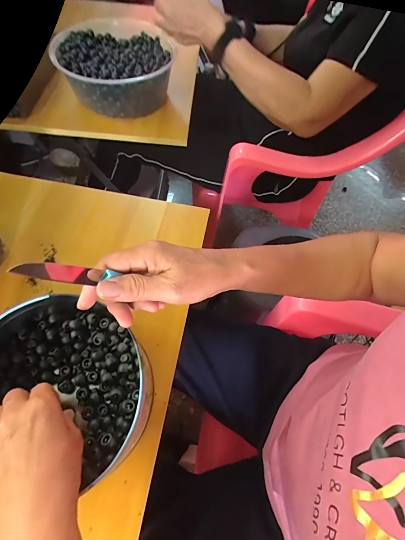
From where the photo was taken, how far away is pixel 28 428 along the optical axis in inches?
9.42

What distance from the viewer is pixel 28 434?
0.24 m

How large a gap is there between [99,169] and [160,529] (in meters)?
0.83

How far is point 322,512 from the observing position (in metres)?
0.23

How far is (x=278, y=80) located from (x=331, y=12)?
0.27 m

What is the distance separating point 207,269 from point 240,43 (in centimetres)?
46.0

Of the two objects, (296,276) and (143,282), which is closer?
(143,282)

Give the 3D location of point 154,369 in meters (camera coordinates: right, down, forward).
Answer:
(-0.060, 0.125, 0.366)

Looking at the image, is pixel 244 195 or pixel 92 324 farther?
pixel 244 195

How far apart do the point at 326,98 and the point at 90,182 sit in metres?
0.75

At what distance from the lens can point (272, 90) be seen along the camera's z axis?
20.37 inches

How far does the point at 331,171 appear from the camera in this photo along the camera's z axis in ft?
2.04

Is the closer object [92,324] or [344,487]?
[344,487]

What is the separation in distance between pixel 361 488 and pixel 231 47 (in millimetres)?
630

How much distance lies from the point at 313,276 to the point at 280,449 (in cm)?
22.4

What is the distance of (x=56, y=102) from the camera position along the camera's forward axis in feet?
2.02

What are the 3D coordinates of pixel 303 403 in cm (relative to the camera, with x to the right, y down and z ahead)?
(12.9, 17.0, 37.0)

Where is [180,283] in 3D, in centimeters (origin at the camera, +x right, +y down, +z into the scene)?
(-2.0, 1.2, 25.8)

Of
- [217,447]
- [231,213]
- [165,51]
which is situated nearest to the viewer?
[217,447]

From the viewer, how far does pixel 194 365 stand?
485mm

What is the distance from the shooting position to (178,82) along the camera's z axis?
78.6cm

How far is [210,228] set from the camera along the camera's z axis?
930mm

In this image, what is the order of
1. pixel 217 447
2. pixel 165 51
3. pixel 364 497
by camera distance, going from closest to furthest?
pixel 364 497, pixel 217 447, pixel 165 51
